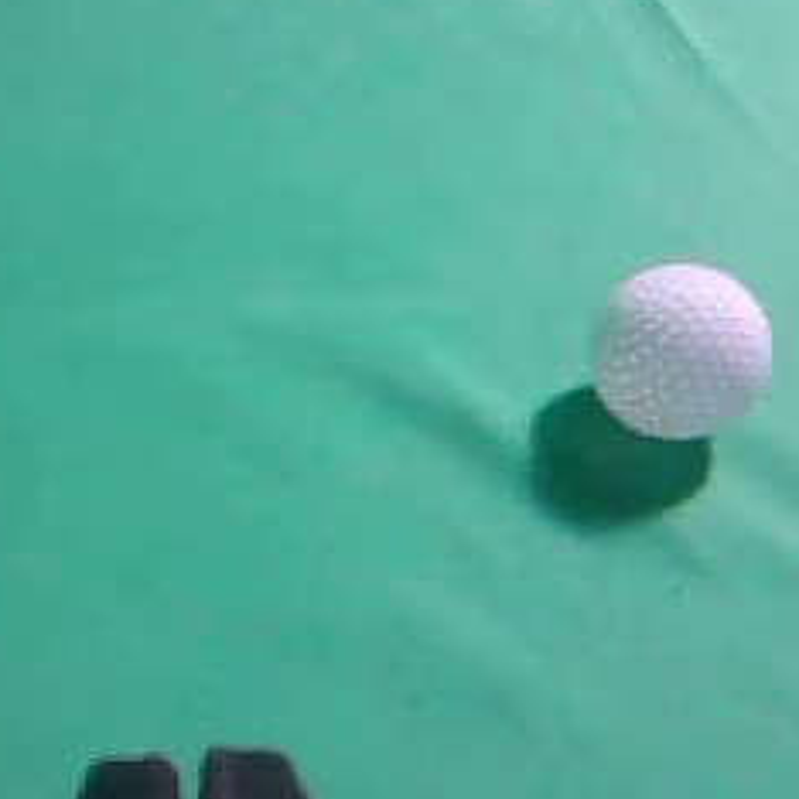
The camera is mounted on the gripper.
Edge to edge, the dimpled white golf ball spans 3.7 cm.
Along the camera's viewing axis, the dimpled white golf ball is 36.7 cm out.
